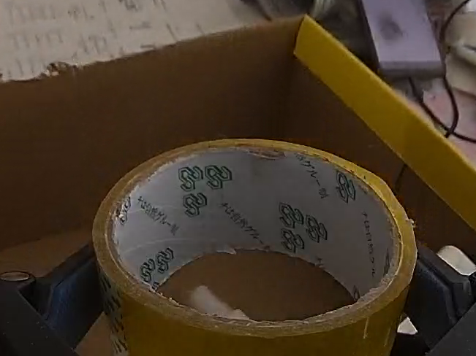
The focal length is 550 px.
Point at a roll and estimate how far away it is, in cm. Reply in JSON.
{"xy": [221, 197], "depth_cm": 16.3}
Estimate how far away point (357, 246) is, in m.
0.145
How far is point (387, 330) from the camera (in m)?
0.105
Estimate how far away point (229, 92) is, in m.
0.295
